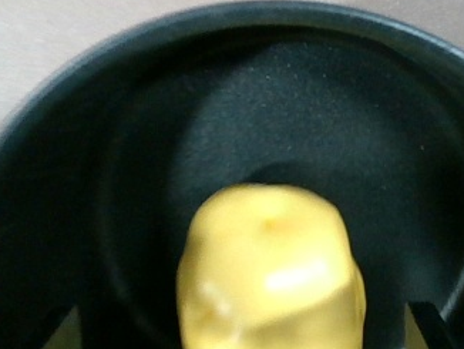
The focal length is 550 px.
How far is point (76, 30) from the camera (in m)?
0.21
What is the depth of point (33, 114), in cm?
13.6
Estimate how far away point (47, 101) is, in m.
0.13
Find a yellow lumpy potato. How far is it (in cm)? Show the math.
Pixel: (269, 328)
Opposite edges: (178, 317), (365, 317)
Span in pixels = 365 − 178 = 187 px
Physical span ≈ 6.3 cm
Distance = focal length × physical span ÷ span in pixels = 550 × 6.3 ÷ 187 = 18.5 cm
